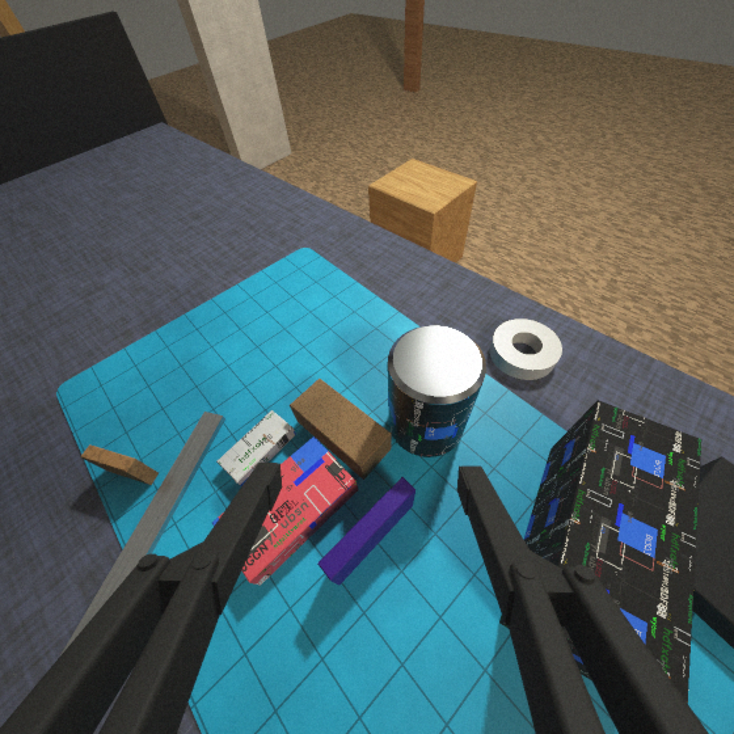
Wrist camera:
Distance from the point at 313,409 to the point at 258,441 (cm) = 6.2
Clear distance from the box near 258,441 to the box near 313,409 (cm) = 1.0
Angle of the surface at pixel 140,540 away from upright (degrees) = 90
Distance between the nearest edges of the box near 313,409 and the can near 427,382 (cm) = 0.7
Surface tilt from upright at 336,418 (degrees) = 90
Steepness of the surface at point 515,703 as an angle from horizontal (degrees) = 0
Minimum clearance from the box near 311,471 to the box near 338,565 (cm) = 3.0
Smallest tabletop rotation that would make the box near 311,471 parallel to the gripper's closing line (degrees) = 45
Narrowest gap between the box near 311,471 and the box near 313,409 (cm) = 0.5
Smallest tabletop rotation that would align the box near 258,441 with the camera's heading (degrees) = 45
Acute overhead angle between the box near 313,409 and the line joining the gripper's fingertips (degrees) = 40
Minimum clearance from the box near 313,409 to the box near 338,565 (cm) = 3.3
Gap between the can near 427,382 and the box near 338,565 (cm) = 3.8
